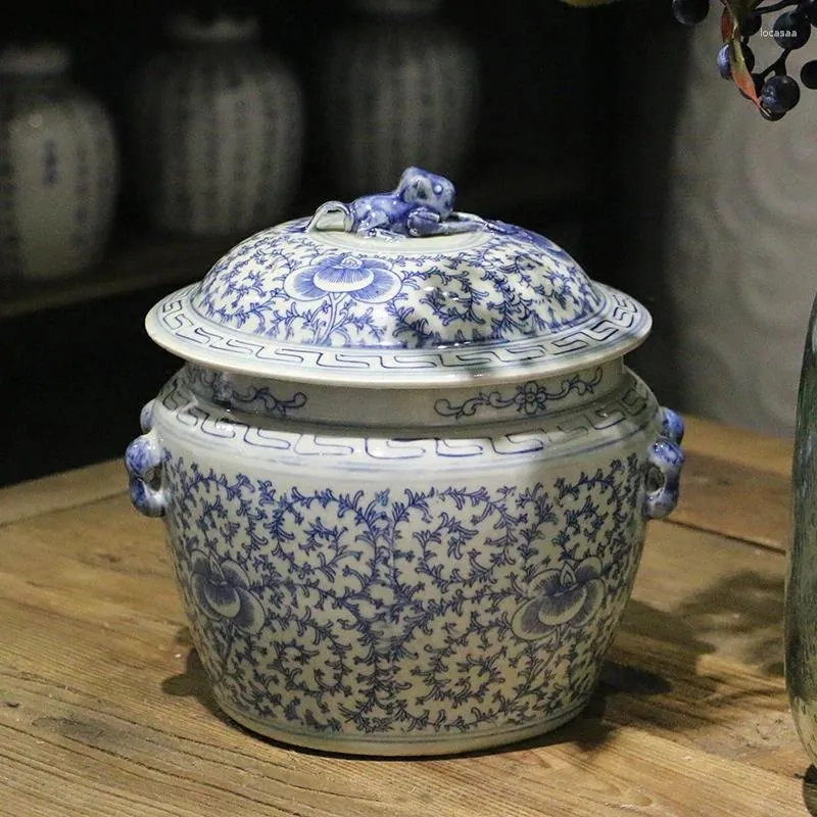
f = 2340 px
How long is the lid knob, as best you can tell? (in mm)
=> 75 millimetres
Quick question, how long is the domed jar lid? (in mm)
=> 212 millimetres
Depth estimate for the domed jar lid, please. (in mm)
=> 987 millimetres
